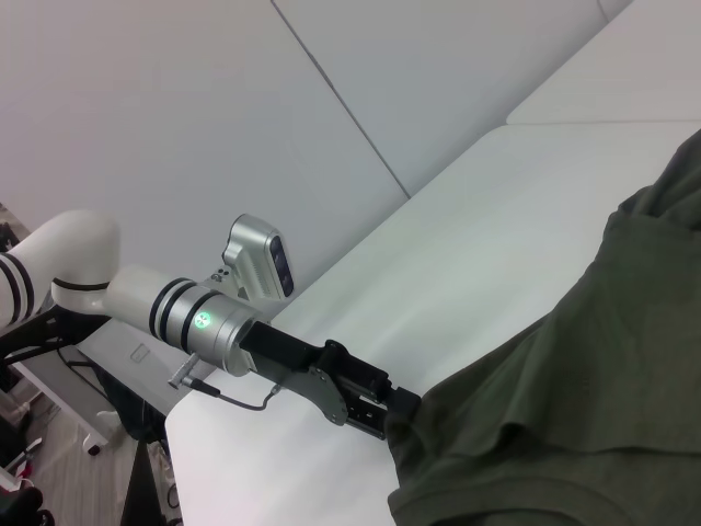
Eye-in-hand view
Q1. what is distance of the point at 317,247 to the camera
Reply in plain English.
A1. The range from the camera to the point at 317,247 is 91.0 centimeters.

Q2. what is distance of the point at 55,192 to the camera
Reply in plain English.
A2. The range from the camera to the point at 55,192 is 78.2 centimeters.

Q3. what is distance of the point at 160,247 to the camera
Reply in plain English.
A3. The range from the camera to the point at 160,247 is 83.6 centimeters.

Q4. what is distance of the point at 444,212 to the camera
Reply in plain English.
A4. The range from the camera to the point at 444,212 is 80.7 centimeters.

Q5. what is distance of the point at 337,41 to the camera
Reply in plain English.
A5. The range from the camera to the point at 337,41 is 86.3 centimeters.

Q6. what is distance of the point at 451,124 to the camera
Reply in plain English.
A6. The range from the camera to the point at 451,124 is 94.1 centimeters.

